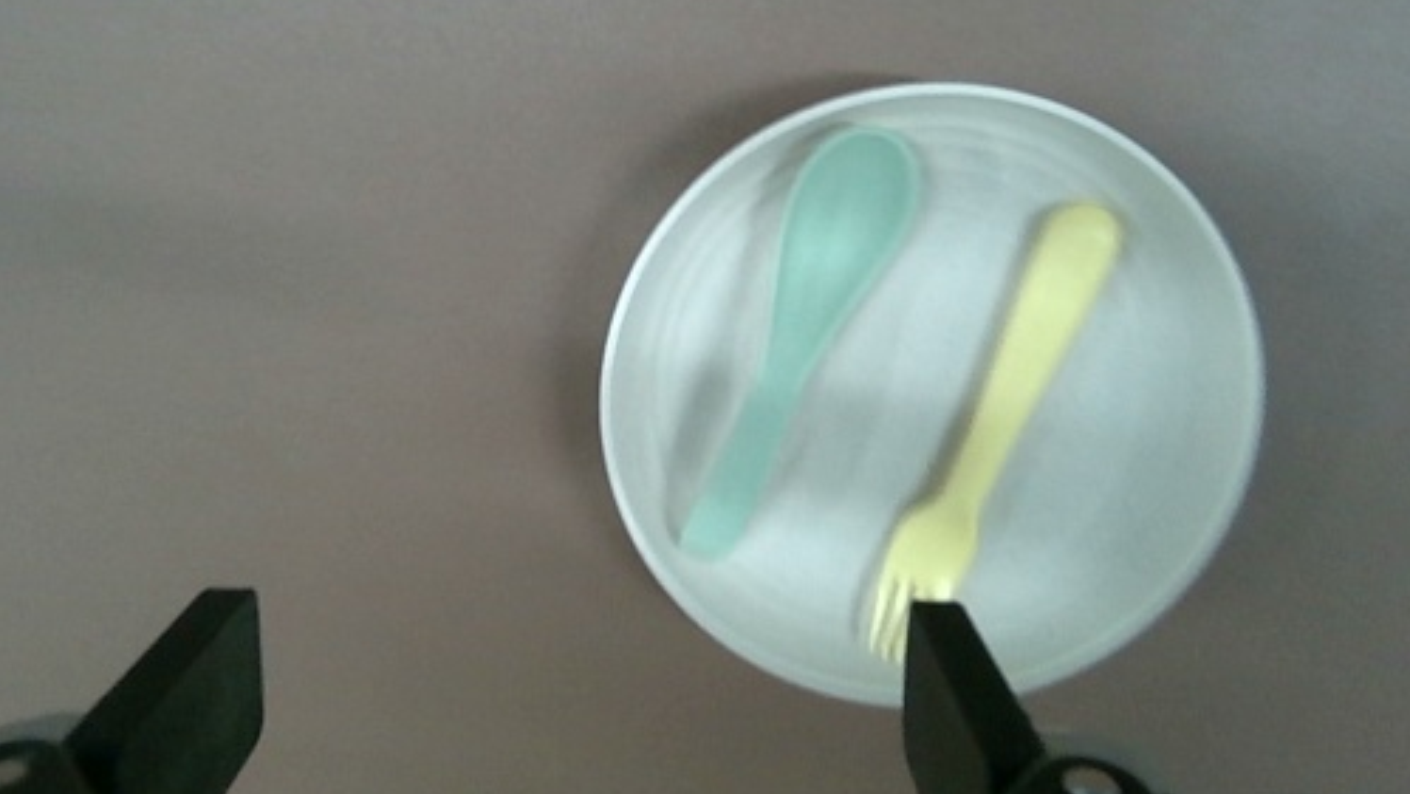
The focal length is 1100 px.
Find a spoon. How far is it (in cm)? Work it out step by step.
Position in the image: (854, 199)
Edge pixels: (681, 545), (887, 133)
Apparent size = √((887 - 681)² + (545 - 133)²) = 461 px
Real size ≈ 14.9 cm
Depth = focal length × real size / apparent size = 1100 × 14.9 / 461 = 35.6 cm
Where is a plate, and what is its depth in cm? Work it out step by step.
Position in the image: (1111, 504)
Edge pixels: (604, 428), (1261, 355)
Apparent size = √((1261 - 604)² + (428 - 355)²) = 661 px
Real size ≈ 20.1 cm
Depth = focal length × real size / apparent size = 1100 × 20.1 / 661 = 33.4 cm
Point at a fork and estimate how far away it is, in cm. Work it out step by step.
Position in the image: (931, 552)
Edge pixels: (881, 653), (1095, 204)
Apparent size = √((1095 - 881)² + (653 - 204)²) = 497 px
Real size ≈ 16.3 cm
Depth = focal length × real size / apparent size = 1100 × 16.3 / 497 = 36.1 cm
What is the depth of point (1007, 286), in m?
0.35
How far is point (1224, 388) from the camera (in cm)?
33.6
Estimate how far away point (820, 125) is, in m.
0.33
